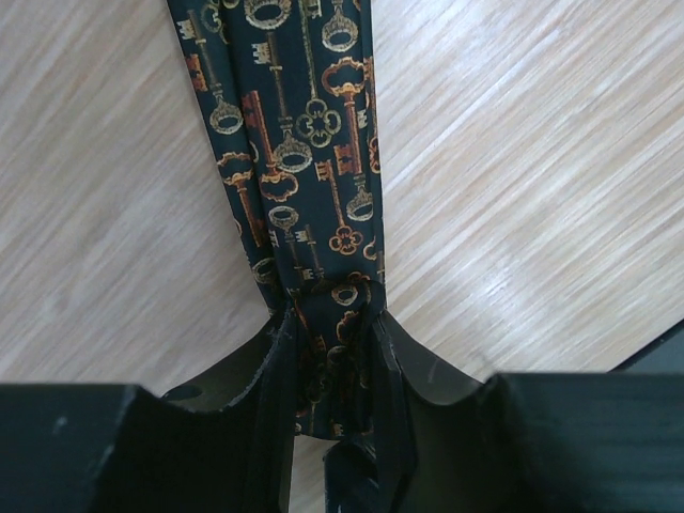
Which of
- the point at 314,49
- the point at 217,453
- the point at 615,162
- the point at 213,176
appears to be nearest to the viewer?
the point at 217,453

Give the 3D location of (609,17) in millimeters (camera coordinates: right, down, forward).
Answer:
(80, -73, 125)

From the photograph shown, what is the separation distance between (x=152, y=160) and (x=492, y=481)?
115 mm

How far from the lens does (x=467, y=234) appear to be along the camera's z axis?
0.153m

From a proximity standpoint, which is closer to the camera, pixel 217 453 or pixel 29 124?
pixel 217 453

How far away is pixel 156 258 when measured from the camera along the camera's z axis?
13.2 cm

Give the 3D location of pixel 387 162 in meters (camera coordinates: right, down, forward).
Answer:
(0.014, -0.030, 0.133)

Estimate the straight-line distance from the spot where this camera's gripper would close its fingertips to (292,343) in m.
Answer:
0.041

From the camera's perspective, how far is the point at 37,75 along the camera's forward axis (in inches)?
4.01

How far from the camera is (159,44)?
0.341 feet

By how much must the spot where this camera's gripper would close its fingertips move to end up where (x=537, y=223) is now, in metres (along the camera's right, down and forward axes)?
(0.077, -0.031, 0.008)

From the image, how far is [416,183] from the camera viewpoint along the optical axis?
13.9cm

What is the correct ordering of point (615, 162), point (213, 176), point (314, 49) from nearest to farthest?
point (314, 49)
point (213, 176)
point (615, 162)

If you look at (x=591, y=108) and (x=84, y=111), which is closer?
(x=84, y=111)

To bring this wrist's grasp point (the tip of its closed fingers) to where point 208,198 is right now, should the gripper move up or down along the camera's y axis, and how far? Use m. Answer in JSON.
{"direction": "up", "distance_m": 0.036}

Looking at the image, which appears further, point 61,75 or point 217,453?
point 61,75

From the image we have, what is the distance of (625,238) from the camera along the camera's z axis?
6.75 inches

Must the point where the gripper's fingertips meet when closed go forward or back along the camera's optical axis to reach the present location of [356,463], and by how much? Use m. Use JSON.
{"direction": "back", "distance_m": 0.024}

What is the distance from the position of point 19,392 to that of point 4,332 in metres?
0.131

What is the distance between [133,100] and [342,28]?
5.7cm

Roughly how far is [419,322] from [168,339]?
0.095 m

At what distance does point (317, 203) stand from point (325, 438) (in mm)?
79

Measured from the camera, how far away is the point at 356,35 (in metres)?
0.103

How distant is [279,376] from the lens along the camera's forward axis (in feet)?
0.282

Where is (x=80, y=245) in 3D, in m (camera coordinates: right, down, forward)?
(-0.079, -0.004, 0.125)

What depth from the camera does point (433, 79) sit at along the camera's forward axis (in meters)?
0.123

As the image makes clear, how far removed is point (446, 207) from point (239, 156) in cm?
7.2
